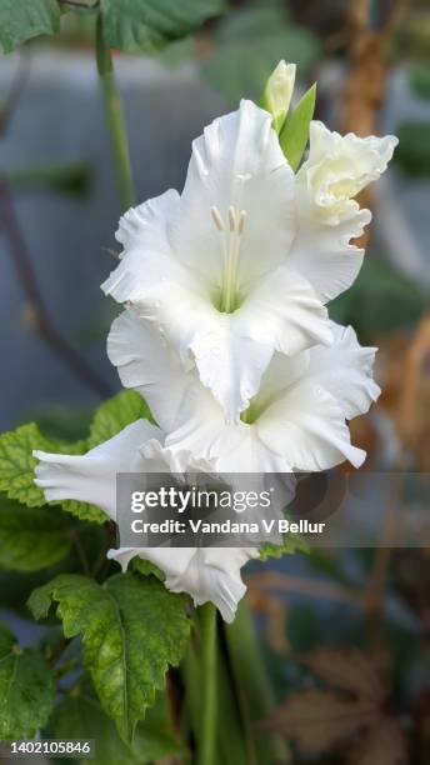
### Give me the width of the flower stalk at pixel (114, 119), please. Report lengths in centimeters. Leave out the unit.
0.6

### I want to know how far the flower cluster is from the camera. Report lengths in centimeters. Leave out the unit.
48.5

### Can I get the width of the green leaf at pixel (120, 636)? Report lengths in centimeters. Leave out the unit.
4.8

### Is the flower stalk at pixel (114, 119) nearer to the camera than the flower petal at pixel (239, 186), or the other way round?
flower petal

